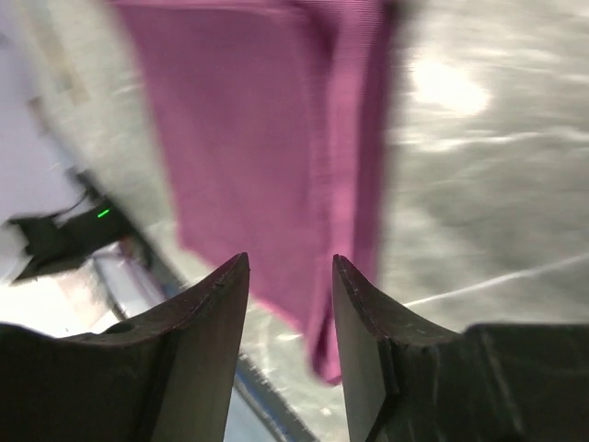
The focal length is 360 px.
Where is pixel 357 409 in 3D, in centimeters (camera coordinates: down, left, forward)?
(4.4, -1.3, 8.4)

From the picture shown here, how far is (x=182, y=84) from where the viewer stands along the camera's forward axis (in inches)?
10.14

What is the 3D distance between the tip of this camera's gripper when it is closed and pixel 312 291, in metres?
0.104

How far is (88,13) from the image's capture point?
31.9 centimetres

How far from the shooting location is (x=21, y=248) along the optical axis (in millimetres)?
457

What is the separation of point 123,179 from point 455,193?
43.0cm

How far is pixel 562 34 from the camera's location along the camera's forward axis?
10.3 centimetres

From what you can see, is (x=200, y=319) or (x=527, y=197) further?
(x=527, y=197)

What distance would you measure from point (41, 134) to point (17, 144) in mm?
43

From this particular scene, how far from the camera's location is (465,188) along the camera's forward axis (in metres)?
0.144

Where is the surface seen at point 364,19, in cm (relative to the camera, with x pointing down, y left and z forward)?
(-7.2, -2.3, 12.9)

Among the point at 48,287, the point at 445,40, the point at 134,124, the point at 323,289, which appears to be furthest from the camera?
the point at 48,287

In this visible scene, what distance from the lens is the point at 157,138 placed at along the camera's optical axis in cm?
33.1

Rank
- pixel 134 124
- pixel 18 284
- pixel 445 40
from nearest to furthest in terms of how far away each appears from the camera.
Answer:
pixel 445 40, pixel 134 124, pixel 18 284

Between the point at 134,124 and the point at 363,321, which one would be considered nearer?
the point at 363,321

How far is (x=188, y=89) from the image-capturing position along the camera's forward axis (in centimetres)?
25.5

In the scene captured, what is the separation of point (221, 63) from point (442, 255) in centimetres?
16.4

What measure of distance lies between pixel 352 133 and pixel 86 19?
0.314 m

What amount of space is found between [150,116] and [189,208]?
9.0 centimetres

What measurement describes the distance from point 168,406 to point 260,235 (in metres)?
0.206

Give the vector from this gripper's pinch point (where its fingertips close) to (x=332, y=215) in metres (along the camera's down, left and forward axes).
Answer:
(-0.021, -0.022, 0.042)

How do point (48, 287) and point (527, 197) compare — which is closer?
point (527, 197)

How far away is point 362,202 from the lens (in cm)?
17.6

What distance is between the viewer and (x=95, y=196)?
0.566 metres

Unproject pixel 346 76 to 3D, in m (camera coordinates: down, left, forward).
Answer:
(-0.057, -0.018, 0.144)

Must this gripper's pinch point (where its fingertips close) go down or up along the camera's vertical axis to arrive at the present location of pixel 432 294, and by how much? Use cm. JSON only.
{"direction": "down", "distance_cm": 1.9}

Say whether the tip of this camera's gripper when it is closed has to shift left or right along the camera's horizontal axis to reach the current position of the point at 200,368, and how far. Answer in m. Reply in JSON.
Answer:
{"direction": "left", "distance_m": 0.018}
